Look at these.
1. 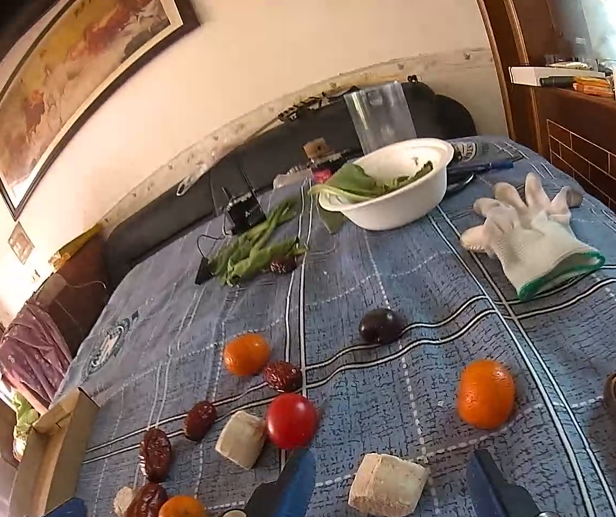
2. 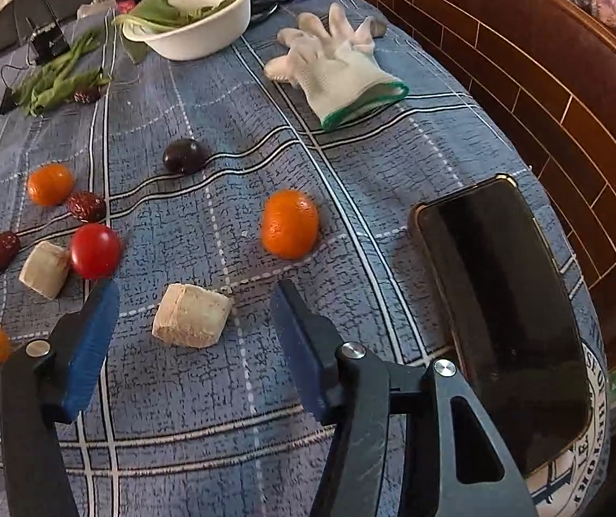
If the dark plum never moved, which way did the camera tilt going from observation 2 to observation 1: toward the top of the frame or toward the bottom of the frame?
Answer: Toward the top of the frame
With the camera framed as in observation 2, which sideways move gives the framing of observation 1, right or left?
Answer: Left
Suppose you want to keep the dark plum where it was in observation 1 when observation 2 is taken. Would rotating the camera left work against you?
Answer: No
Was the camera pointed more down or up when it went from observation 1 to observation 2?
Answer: Down
